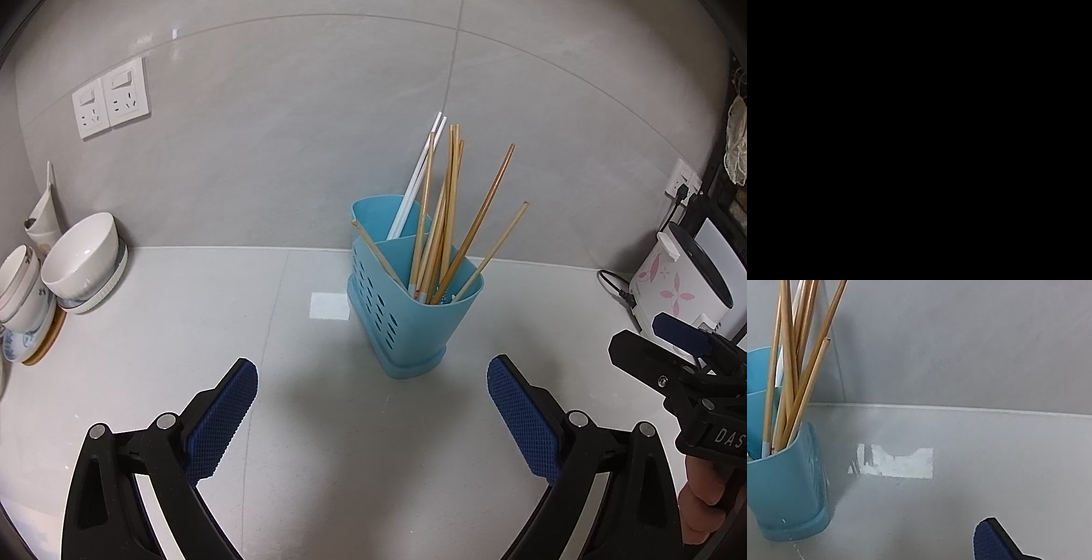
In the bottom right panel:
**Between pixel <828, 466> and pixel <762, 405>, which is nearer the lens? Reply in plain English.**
Pixel <762, 405> is closer to the camera.

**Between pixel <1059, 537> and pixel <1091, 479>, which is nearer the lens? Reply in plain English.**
Pixel <1059, 537> is closer to the camera.

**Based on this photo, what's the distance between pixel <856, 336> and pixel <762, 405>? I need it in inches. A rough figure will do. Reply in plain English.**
Straight line: 5 inches.

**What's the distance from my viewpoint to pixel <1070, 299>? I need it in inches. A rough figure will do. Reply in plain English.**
It's about 13 inches away.

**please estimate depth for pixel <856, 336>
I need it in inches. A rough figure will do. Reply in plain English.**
About 14 inches from the camera.

